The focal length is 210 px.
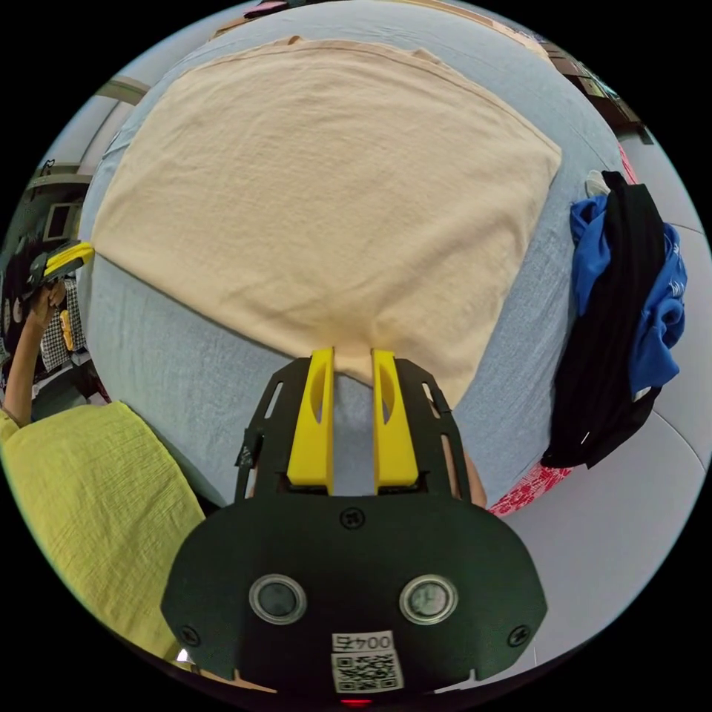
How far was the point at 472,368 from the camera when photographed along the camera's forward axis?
167 mm

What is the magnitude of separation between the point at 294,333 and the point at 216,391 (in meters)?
0.126

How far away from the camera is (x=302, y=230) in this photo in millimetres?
149

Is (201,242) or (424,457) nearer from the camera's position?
(424,457)

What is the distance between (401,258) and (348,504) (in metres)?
0.157

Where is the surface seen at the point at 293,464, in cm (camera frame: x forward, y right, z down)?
(6.2, -2.2, 3.5)

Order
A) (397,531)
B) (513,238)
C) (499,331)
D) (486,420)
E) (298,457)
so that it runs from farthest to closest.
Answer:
(486,420) → (499,331) → (513,238) → (298,457) → (397,531)

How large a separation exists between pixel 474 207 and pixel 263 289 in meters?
0.193

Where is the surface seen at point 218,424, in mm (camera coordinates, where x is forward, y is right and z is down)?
(217, -175, 80)

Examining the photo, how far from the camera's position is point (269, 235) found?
0.491 ft

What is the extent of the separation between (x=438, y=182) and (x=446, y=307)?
108 mm

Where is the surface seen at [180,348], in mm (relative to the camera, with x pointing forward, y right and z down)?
(185, -203, -14)

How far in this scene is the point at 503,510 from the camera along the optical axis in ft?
1.000

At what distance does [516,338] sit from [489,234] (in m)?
0.110

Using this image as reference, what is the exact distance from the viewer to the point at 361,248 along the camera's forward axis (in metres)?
0.152

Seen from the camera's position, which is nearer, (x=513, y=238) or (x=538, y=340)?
(x=513, y=238)

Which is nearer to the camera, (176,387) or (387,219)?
(387,219)

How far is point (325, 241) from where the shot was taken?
15.2 cm

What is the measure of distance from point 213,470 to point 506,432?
43.1cm

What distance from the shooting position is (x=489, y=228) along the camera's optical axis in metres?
0.129

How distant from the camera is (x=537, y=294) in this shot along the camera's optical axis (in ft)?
0.530

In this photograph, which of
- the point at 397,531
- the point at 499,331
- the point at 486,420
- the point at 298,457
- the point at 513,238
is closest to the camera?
the point at 397,531

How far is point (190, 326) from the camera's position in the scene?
0.579 ft
